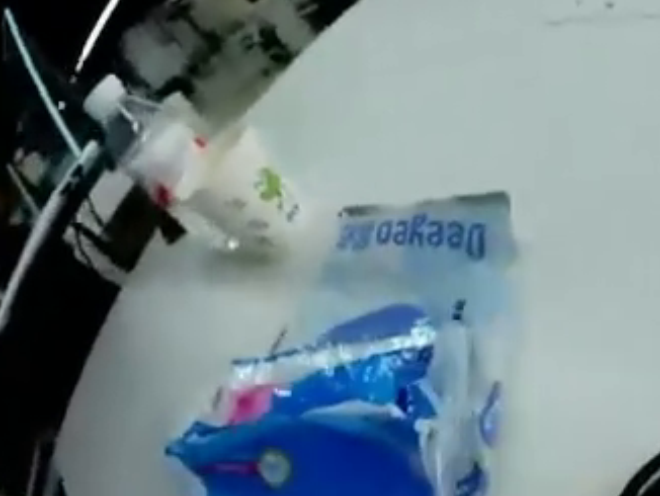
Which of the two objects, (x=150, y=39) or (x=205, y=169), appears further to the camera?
(x=150, y=39)

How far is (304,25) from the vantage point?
351.7 centimetres

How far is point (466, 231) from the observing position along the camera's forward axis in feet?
0.606

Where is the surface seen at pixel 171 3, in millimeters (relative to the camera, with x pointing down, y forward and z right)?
(-2845, 4163, -1988)

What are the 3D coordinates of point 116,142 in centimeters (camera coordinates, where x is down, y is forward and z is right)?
(-8.5, 29.9, -16.9)

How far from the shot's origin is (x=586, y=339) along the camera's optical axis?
13.8 centimetres

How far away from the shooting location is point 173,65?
454.8 centimetres

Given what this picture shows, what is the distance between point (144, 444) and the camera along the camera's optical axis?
284mm

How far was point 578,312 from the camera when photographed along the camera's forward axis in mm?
147

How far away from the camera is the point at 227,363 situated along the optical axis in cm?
27.0

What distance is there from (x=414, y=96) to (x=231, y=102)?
4.116 metres

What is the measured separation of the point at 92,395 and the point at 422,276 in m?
0.413

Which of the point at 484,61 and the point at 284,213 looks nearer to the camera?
the point at 284,213

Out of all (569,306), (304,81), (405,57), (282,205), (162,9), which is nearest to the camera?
(569,306)

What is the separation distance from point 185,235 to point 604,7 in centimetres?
48.6

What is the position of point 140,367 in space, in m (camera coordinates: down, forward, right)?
(0.101, 0.358, -0.179)

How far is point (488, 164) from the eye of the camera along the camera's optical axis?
23.5 cm

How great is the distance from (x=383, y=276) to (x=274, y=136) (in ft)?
1.078

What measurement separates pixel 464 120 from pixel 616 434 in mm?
229

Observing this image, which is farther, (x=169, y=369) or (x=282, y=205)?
(x=169, y=369)

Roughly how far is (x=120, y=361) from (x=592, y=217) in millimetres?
433

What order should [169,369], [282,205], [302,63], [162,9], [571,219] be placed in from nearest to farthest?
[571,219] → [282,205] → [169,369] → [302,63] → [162,9]

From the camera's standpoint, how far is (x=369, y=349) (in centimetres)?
18.6
